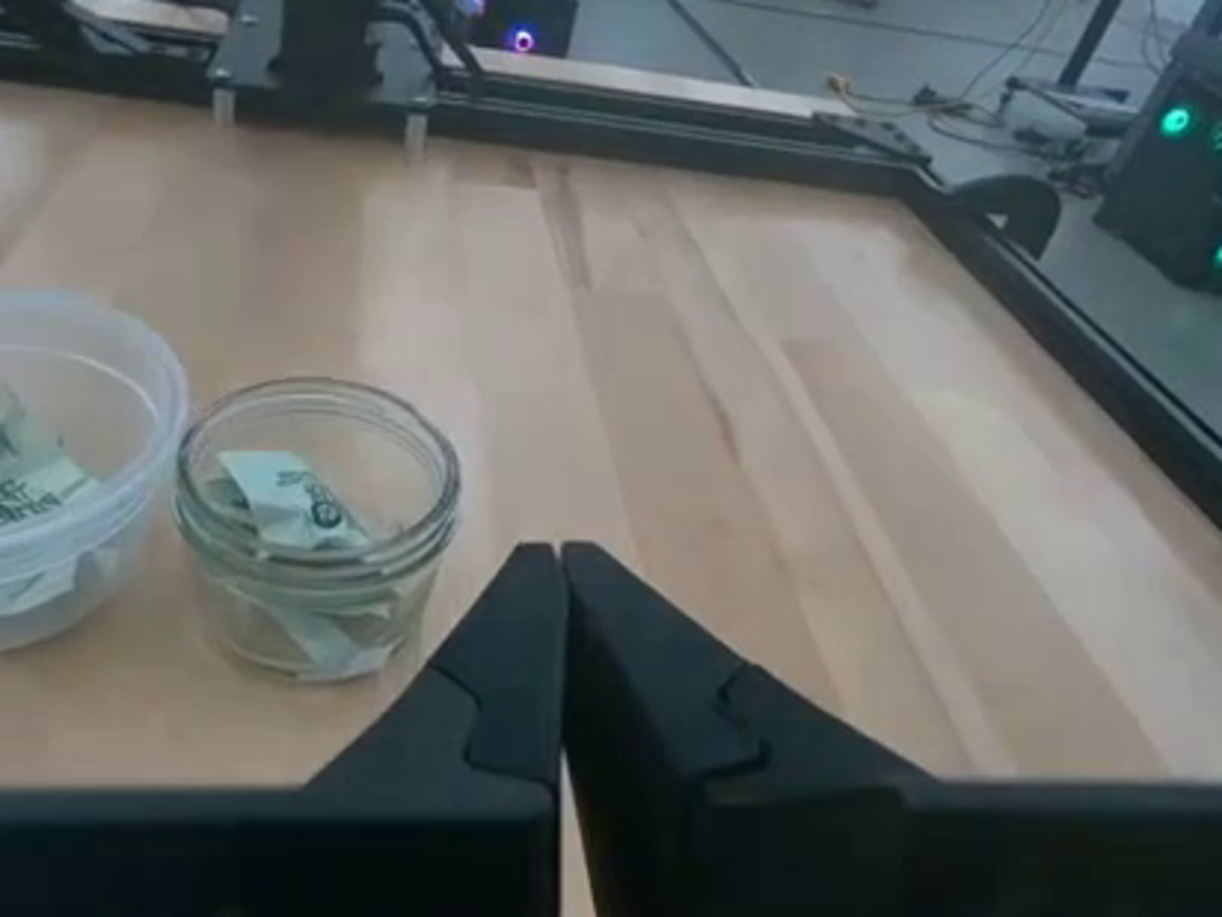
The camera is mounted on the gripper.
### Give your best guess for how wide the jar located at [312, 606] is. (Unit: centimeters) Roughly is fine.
6 cm

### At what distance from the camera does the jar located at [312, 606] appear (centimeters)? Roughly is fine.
23 cm

